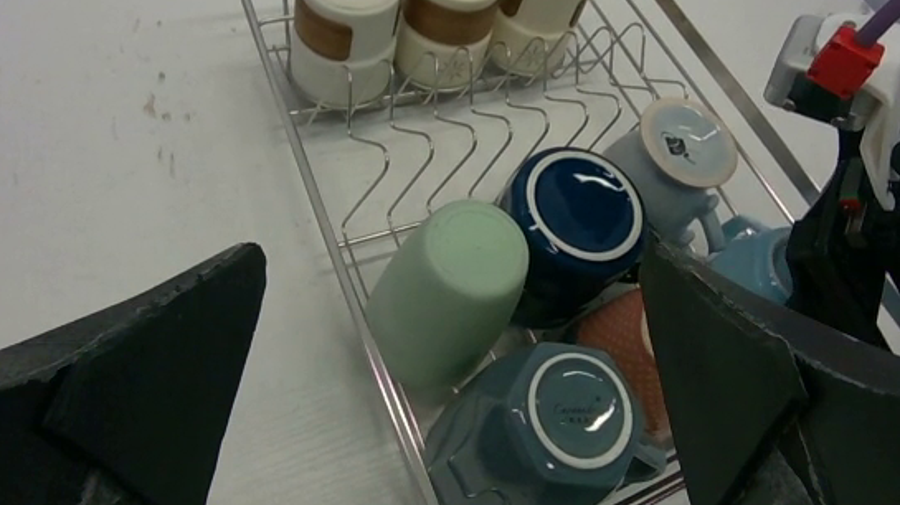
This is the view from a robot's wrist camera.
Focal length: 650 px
Operator: Suppose the light blue cup @ [752, 259] gets nudged to the right in the picture; would it end up more centred?
Robot: no
Operator: Which way, right or left in the camera's view, would the sage green cup @ [443, 301] move if kicked on the side turned toward the light blue cup @ [752, 259]?
Robot: left
